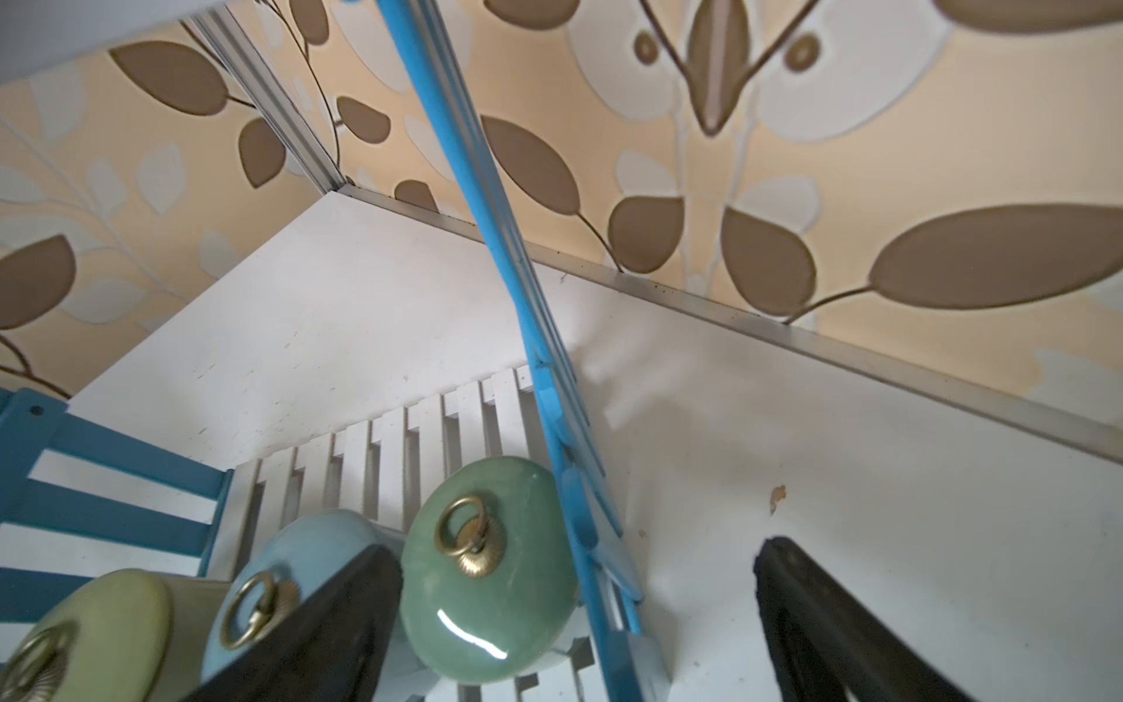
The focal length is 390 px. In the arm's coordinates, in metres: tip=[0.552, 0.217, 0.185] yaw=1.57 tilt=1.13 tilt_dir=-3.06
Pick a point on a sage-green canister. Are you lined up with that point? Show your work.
Sage-green canister: at (489, 591)
Where the gripper would land if lowered straight down: (589, 587)
Gap right in the image ≈ -0.044 m
Gap up in the image ≈ 0.004 m
Image right, in the arm's axes = (cos(yaw), sin(yaw)) = (cos(1.57), sin(1.57)) = (0.001, 1.000)
Image up, in the arm's axes = (-sin(yaw), cos(yaw)) = (-1.000, 0.001)
Move = gap right × image right + gap up × image up = -0.044 × (0.001, 1.000) + 0.004 × (-1.000, 0.001) = (-0.004, -0.044) m
New position = tip + move = (0.552, 0.217) + (-0.004, -0.044) = (0.548, 0.173) m
Length of the move = √((-0.004)² + (-0.044)²) = 0.044 m
Lined up (within 0.02 m)? 0.044 ≥ 0.02, so no
